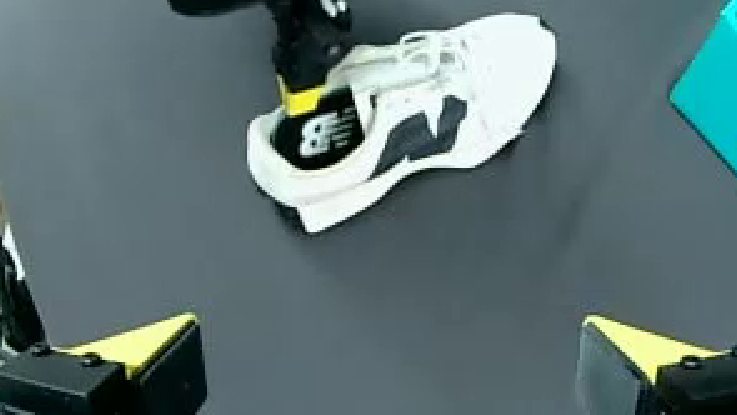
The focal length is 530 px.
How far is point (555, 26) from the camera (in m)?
0.514
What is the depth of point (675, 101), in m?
0.459
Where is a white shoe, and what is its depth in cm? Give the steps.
Pixel: (440, 96)
Edges: (379, 49), (429, 169)
Apparent size = √((429 - 379)² + (169 - 49)²) = 130 px
Physical size ≈ 10.9 cm
Distance = focal length × physical size / apparent size = 530 × 10.9 / 130 = 44.4 cm
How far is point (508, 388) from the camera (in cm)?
38.6
